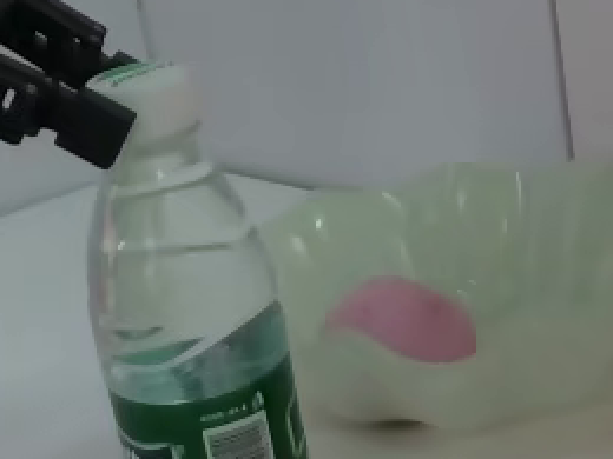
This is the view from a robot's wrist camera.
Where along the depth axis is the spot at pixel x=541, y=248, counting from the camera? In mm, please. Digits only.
673
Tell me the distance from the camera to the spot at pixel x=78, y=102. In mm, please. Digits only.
410
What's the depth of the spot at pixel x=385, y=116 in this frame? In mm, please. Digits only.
835
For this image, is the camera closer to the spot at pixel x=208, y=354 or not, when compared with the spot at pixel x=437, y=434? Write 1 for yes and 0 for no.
1
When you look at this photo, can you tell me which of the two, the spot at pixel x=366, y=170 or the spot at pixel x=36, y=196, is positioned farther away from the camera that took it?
spot at pixel x=36, y=196
